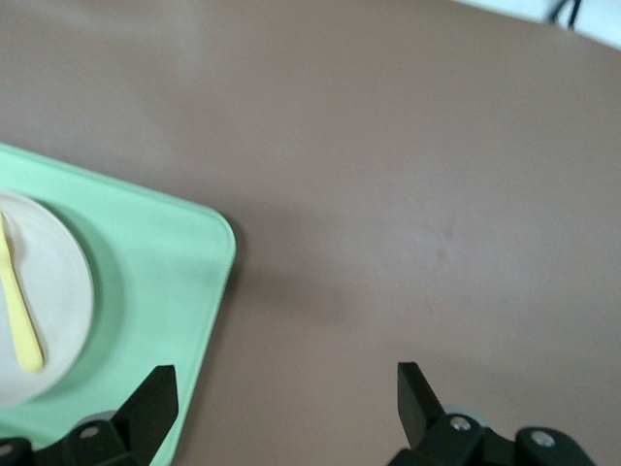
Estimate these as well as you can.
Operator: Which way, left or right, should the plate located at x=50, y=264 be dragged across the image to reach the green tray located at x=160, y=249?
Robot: right
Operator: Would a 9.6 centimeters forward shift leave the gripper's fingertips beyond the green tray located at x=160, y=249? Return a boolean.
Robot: false
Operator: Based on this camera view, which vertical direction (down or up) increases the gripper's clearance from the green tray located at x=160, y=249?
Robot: down
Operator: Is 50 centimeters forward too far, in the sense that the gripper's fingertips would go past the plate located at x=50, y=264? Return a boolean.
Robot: true
